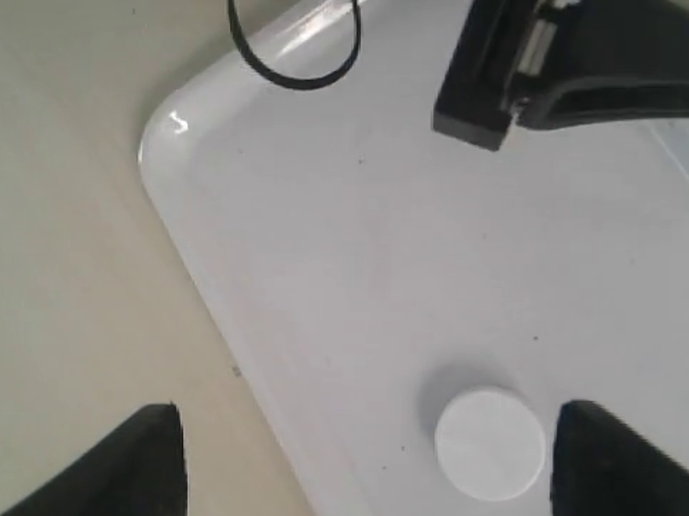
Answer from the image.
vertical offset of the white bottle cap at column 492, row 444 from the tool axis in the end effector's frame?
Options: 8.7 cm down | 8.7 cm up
8.7 cm down
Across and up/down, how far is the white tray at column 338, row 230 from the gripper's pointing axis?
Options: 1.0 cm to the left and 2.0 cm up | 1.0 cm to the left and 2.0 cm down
1.0 cm to the left and 2.0 cm down
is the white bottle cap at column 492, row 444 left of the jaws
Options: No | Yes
No
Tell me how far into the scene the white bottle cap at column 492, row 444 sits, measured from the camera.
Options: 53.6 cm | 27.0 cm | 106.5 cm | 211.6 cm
27.0 cm
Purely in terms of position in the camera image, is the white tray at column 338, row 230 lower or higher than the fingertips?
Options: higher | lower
higher
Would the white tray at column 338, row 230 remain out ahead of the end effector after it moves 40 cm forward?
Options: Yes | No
No
